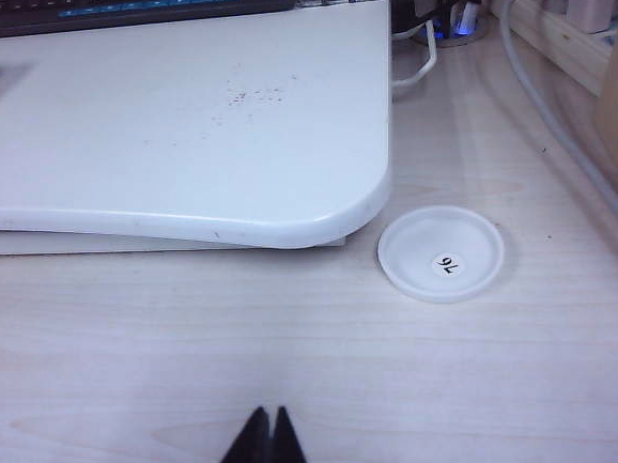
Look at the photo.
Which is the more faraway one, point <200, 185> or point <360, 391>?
Looks like point <200, 185>.

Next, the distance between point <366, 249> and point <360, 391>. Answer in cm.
They're about 8.9 centimeters apart.

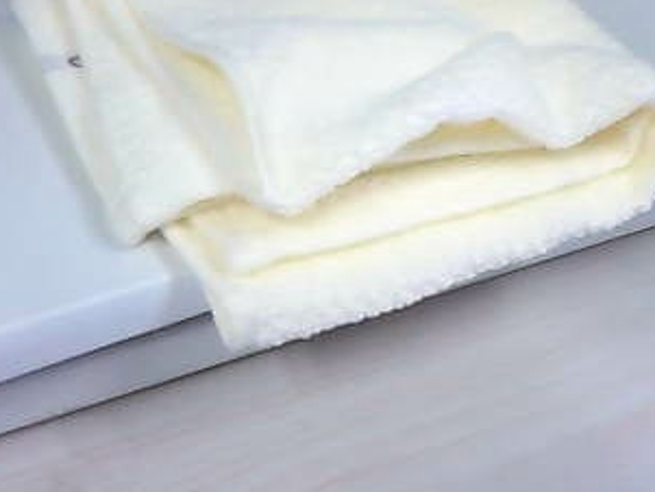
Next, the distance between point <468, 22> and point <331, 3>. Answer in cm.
They're about 4.6 centimeters apart.

